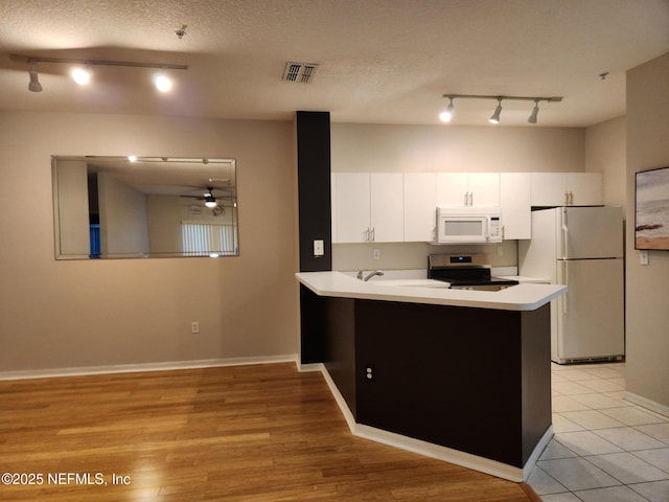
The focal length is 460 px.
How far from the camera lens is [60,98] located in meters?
3.88

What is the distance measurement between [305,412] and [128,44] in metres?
2.76

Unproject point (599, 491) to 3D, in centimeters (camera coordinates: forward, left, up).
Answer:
(235, -136, -123)

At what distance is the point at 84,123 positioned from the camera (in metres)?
4.39

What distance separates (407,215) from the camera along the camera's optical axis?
188 inches

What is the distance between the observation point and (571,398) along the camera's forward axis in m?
3.67

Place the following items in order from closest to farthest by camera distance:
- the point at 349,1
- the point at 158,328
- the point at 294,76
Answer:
the point at 349,1 → the point at 294,76 → the point at 158,328

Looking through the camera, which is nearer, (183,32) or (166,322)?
(183,32)

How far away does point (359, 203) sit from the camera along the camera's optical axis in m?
4.68

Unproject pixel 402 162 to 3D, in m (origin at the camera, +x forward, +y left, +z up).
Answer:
(5.00, -0.75, 0.96)

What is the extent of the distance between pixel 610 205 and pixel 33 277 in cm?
592

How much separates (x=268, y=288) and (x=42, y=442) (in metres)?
2.34

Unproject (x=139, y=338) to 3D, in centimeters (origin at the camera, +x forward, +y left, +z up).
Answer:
(458, 195, -87)

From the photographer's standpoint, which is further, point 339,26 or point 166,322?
point 166,322

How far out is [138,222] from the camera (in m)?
4.54

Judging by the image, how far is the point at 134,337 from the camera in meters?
4.57

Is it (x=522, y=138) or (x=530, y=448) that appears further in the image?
(x=522, y=138)

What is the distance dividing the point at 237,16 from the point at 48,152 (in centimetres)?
291

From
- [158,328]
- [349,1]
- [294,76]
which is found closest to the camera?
[349,1]

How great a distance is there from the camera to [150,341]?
15.1ft

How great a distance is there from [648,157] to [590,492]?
2.37m

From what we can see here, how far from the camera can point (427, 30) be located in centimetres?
271

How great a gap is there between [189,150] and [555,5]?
342cm
